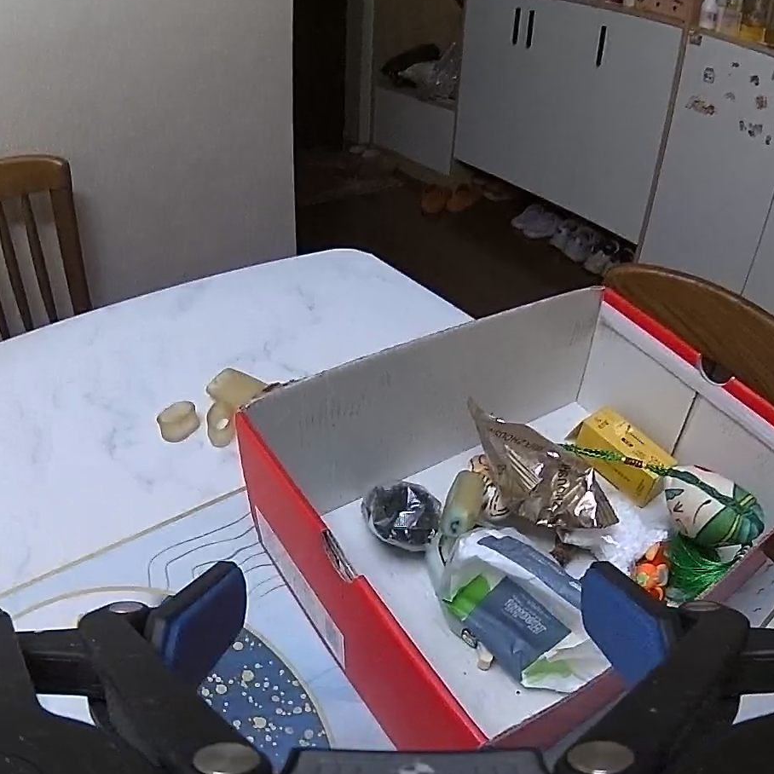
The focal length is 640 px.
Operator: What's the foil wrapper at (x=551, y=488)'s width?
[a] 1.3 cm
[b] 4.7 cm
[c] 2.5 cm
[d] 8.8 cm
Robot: [b]
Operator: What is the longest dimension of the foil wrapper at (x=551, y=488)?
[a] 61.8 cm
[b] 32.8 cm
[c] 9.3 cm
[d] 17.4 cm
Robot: [c]
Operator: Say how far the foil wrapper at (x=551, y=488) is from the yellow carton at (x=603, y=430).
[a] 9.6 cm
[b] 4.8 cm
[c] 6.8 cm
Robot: [a]
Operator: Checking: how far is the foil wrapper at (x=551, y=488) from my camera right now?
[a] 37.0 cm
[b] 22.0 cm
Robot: [a]
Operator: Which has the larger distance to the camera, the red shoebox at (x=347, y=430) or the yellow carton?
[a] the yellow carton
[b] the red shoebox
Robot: [a]
